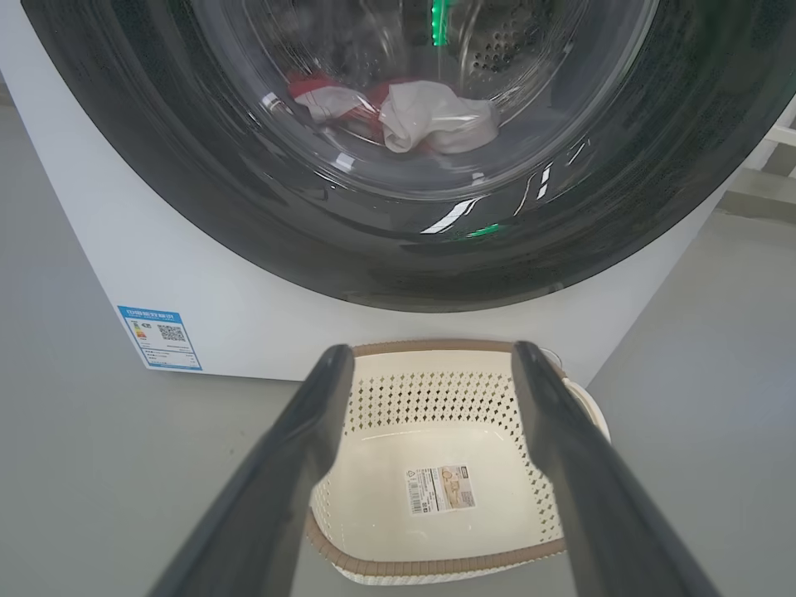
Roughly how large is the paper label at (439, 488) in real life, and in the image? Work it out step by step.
Physical span ≈ 8.1 cm
Edge pixels: (408, 493), (471, 485)
Apparent span = √((471 − 408)² + (493 − 485)²) = 64 px
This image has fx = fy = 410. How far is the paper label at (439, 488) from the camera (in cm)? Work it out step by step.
Distance from the camera = focal length × physical span ÷ apparent span = 410 × 8.1 ÷ 64 = 51.9 cm
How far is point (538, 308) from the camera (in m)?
0.463
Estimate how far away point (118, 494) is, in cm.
44.0
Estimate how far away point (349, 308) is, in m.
0.456
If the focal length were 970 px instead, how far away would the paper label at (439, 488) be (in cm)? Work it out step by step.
Distance from the camera = focal length × physical span ÷ apparent span = 970 × 8.1 ÷ 64 = 122.8 cm
